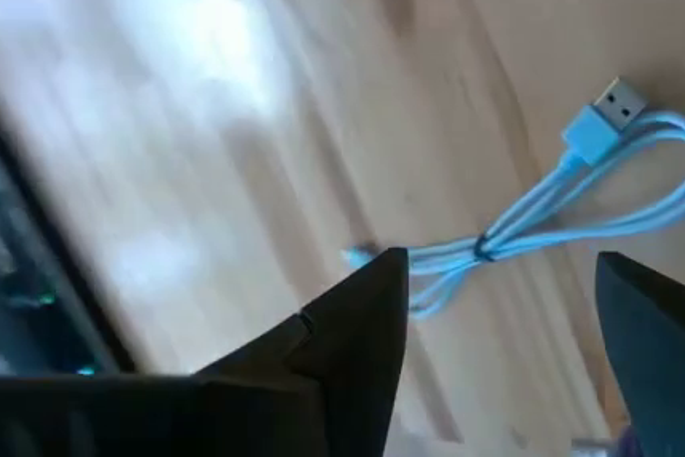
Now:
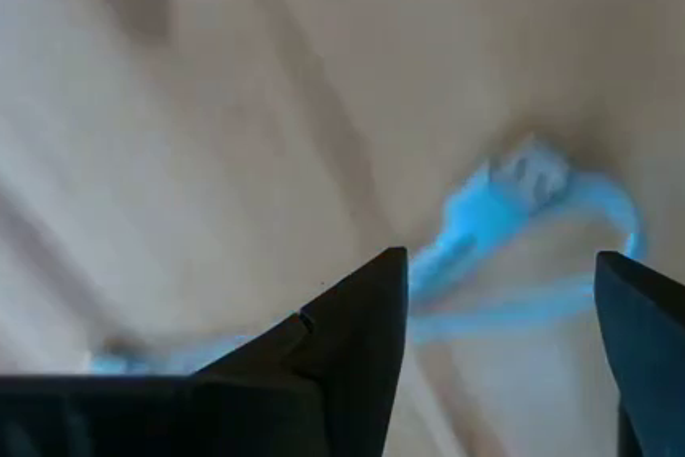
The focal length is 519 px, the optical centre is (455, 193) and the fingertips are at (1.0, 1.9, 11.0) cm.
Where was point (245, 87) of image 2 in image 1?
[451, 63]
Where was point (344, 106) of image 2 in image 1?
[505, 71]
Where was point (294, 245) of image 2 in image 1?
[472, 172]
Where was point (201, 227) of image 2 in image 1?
[423, 162]
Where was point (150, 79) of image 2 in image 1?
[404, 61]
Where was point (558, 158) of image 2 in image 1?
[637, 97]
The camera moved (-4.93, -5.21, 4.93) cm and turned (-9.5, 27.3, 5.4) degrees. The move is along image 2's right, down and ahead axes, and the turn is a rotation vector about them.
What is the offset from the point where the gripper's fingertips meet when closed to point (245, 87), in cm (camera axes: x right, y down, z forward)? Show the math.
Same point in image 1: (451, 63)
Lens distortion: small
Corrected for the turn = (451, 63) rotated by (9.5, -27.3, -5.4) degrees = (152, -47)
Parallax in y = -47 - 87 = -134 px
Pixels from centre = -47 - 193 = -240 px
Depth = (focal length * move down - pixels from centre * move ahead) / parallax = (519 * (-5.21) - (-240) * 4.93) / (-134) = (-2703.99 - (-1183.2)) / (-134) = -1520.79 / (-134) = 11.3 cm
Right of the camera = (x - centre x) * depth / focal length = (245 - 455) * 11.3 / 519 = -4.6 cm
Down from the camera = (y - centre y) * depth / focal length = (87 - 193) * 11.3 / 519 = -2.3 cm
From the fingertips = (right, down, depth) - fingertips = (-4.6, -2.3, 11.3) - (1.0, 1.9, 11.0) = (-5.6, -4.2, 0.3) cm
If I closed now, would that point be between the fingertips? no
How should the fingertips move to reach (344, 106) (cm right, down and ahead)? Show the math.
Same point in image 1: (505, 71)
Lens distortion: small
Corrected for the turn = (505, 71) rotated by (9.5, -27.3, -5.4) degrees = (224, -32)
Parallax in y = -32 - 106 = -138 px
Pixels from centre = -32 - 193 = -225 px
Depth = (focal length * move down - pixels from centre * move ahead) / parallax = (519 * (-5.21) - (-225) * 4.93) / (-138) = (-2703.99 - (-1109.25)) / (-138) = -1594.74 / (-138) = 11.6 cm
Right of the camera = (x - centre x) * depth / focal length = (344 - 455) * 11.6 / 519 = -2.5 cm
Down from the camera = (y - centre y) * depth / focal length = (106 - 193) * 11.6 / 519 = -1.9 cm
From the fingertips = (right, down, depth) - fingertips = (-2.5, -1.9, 11.6) - (1.0, 1.9, 11.0) = (-3.5, -3.8, 0.6) cm
If I closed now, would that point be between the fingertips? no
